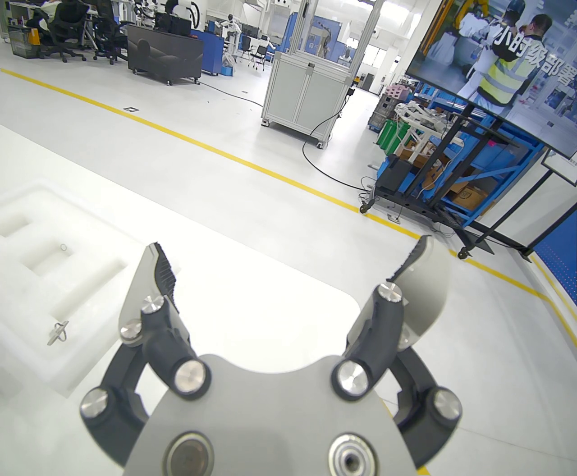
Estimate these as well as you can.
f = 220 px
Depth of the key located at <58, 331> from the viewer in metres?
=> 0.23 m from the camera.
Determine whether the surface at <392, 256> is positioned at a distance of less than 1 m from the camera. Return a boolean.
=> False
distance from camera to the surface at <76, 421> in metres?
=> That's 0.21 m.
Please tell me the depth of the surface at <323, 291> as seen from the camera. Give it in metres.
=> Depth: 0.41 m.
Estimate the camera's range to the surface at <478, 334>. Give it in metres.
=> The depth is 1.21 m.
